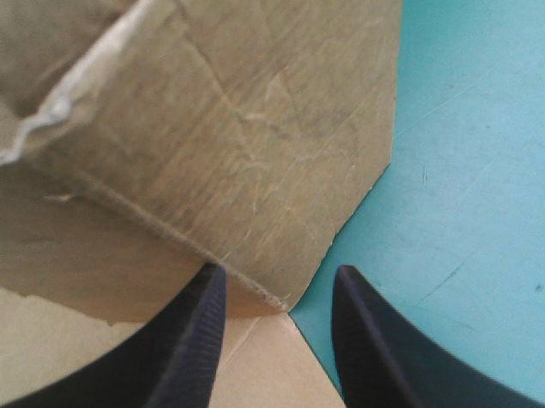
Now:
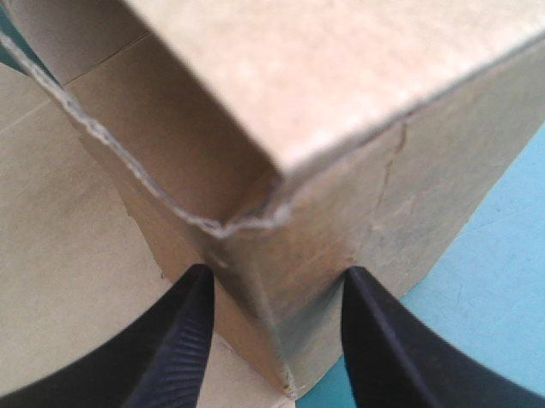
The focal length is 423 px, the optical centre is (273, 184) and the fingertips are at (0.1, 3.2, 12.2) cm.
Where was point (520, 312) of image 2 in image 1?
[486, 178]
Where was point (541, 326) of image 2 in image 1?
[509, 186]
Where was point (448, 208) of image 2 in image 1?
[346, 83]
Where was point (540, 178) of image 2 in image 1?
[490, 45]
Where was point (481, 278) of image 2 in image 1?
[442, 155]
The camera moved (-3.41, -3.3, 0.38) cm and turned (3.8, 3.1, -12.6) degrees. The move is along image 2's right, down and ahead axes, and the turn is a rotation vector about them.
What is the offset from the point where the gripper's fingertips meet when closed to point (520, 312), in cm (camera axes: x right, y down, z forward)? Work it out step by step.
In image 1: (486, 178)
Lens distortion: small
Without the rotation = (486, 178) rotated by (-3.8, -3.1, 12.6) degrees = (452, 249)
Parallax in x = 452 − 520 = -68 px
Pixels from centre = 452 − 273 = 179 px
Depth = (focal length × move right − pixels from centre × move ahead) ÷ parallax = (423 × (-3.41) − 179 × 0.38) ÷ (-68) = (-1442.43 − 68.02) ÷ (-68) = -1510.45 ÷ (-68) = 22.2 cm
Right of the camera ≈ 12.8 cm
Down from the camera ≈ 6.7 cm
Offset = (right, down, depth) − fingertips = (12.8, 6.7, 22.2) − (0.1, 3.2, 12.2) = (12.7, 3.5, 10.0) cm
Between the fingers? no
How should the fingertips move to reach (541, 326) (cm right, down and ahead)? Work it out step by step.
In image 1: (509, 186)
Lens distortion: small
Without the rotation = (509, 186) rotated by (-3.8, -3.1, 12.6) degrees = (472, 261)
Parallax in x = 472 − 541 = -69 px
Pixels from centre = 472 − 273 = 199 px
Depth = (focal length × move right − pixels from centre × move ahead) ÷ parallax = (423 × (-3.41) − 199 × 0.38) ÷ (-69) = (-1442.43 − 75.62) ÷ (-69) = -1518.05 ÷ (-69) = 22.0 cm
Right of the camera ≈ 13.8 cm
Down from the camera ≈ 7.3 cm
Offset = (right, down, depth) − fingertips = (13.8, 7.3, 22.0) − (0.1, 3.2, 12.2) = (13.7, 4.1, 9.8) cm
Between the fingers? no
